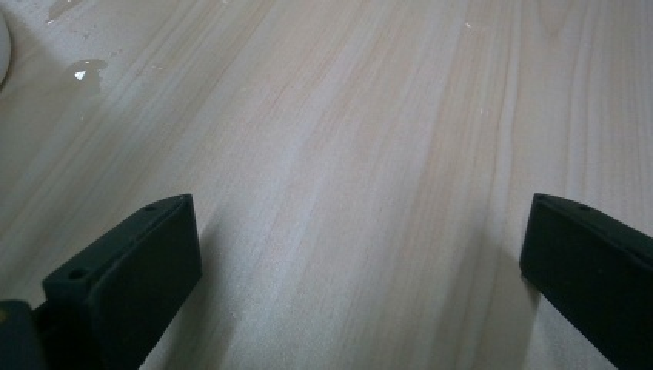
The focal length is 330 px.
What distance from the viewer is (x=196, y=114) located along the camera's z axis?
121 mm

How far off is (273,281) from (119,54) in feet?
0.373

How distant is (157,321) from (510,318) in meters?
0.088

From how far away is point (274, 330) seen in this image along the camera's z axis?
8.8 cm

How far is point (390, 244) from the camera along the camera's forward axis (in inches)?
3.92

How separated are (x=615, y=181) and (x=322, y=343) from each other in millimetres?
108

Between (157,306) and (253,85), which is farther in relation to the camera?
(253,85)

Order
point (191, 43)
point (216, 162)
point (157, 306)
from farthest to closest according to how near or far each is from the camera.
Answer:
point (191, 43)
point (216, 162)
point (157, 306)

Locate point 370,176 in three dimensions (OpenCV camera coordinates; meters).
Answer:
(0.015, -0.003, 0.110)

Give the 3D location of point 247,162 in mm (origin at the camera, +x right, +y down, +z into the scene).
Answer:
(-26, -7, 112)

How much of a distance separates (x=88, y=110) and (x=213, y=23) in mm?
61

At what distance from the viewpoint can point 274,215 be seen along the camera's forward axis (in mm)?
104

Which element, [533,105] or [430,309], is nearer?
[430,309]

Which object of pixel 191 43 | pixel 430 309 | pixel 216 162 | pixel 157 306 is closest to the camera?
pixel 157 306

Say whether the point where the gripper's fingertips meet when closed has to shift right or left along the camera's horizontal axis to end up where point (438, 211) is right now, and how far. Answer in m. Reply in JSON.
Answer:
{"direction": "right", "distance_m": 0.025}

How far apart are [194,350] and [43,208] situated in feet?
0.222

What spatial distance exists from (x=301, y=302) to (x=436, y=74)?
99mm

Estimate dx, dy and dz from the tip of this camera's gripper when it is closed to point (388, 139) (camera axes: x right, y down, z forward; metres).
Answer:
(0.012, -0.022, 0.004)

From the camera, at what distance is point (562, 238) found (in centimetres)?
7.0

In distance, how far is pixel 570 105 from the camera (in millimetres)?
124

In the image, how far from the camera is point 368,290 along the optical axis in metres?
0.093

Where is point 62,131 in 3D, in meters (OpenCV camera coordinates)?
(-0.093, -0.019, 0.118)

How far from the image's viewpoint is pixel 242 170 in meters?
0.111

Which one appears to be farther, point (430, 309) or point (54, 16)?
point (54, 16)

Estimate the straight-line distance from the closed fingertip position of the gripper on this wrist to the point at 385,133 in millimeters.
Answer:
28

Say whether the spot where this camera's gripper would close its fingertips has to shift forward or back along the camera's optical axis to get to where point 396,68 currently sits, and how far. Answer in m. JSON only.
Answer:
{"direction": "forward", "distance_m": 0.020}

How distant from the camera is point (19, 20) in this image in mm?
143
